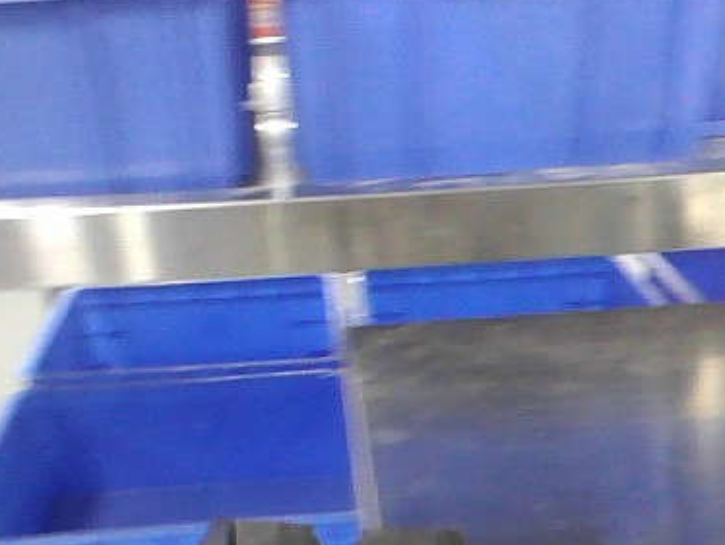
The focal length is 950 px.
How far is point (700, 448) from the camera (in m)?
0.553
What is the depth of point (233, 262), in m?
0.733
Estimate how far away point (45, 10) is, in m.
0.689
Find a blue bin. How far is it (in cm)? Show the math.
Pixel: (437, 64)
Edges: (291, 70), (710, 70)
Size in pixels = 710 - 291 = 419 px
True size ≈ 31.7 cm
Distance = focal length * true size / size in pixels = 950 * 31.7 / 419 = 71.9 cm
